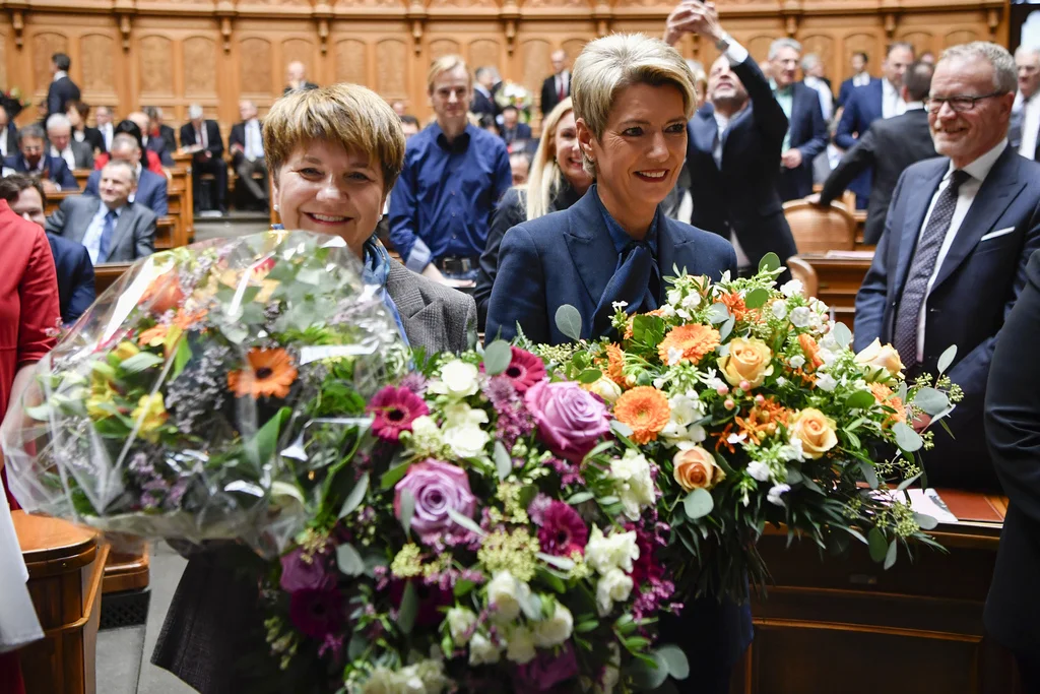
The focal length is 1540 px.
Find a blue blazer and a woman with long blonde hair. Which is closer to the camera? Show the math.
Blue blazer: at (581, 268), depth ≈ 241.4 cm
Woman with long blonde hair: at (537, 192), depth ≈ 319.8 cm
Comparison: 241.4 < 319.8
Answer: blue blazer
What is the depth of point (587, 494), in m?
1.973
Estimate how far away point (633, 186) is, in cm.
237.9
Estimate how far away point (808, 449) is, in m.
2.080
